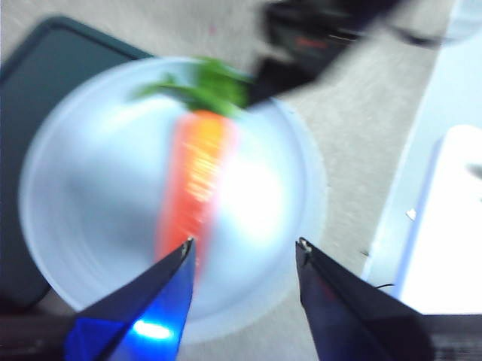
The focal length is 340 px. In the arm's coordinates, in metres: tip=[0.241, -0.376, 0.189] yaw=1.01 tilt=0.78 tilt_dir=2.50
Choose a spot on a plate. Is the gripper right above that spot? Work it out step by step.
Plate: at (76, 150)
Spot straight below the gripper: (232, 293)
Gap right in the image: about -0.132 m
Gap up in the image: about 0.111 m
Image right, in the arm's axes = (cos(yaw), sin(yaw)) = (cos(1.01), sin(1.01)) = (0.532, 0.847)
Image up, in the arm's axes = (-sin(yaw), cos(yaw)) = (-0.847, 0.532)
Move = gap right * image right + gap up * image up = -0.132 * (0.532, 0.847) + 0.111 * (-0.847, 0.532) = (-0.164, -0.053) m
New position = tip + move = (0.241, -0.376) + (-0.164, -0.053) = (0.077, -0.429) m
Distance to move = sqrt((-0.164)^2 + (-0.053)^2) = 0.172 m
Lined up (within 0.02 m)? 0.172 >= 0.02, so no
